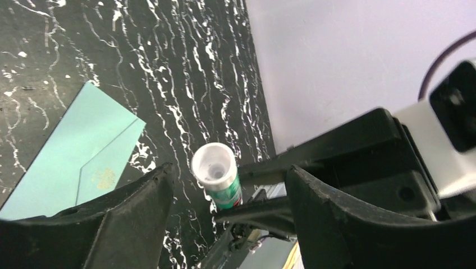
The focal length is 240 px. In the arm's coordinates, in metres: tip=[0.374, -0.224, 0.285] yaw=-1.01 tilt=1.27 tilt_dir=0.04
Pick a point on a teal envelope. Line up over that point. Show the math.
Teal envelope: at (73, 173)
Where the gripper would land: (47, 162)
Offset right in the picture: about 0.031 m
Offset up in the picture: about -0.013 m
Picture right, in the arm's axes = (cos(yaw), sin(yaw)) = (cos(-1.01), sin(-1.01)) = (0.532, -0.847)
Picture up, in the arm's axes = (-sin(yaw), cos(yaw)) = (0.847, 0.532)
Move = offset right * picture right + offset up * picture up = 0.031 * (0.532, -0.847) + (-0.013) * (0.847, 0.532) = (0.005, -0.033) m
Target = tip + move = (0.374, -0.224) + (0.005, -0.033) = (0.379, -0.257) m
Length of the move = sqrt(0.005^2 + (-0.033)^2) = 0.033 m
Already lined up (within 0.02 m)? 0.033 >= 0.02, so no
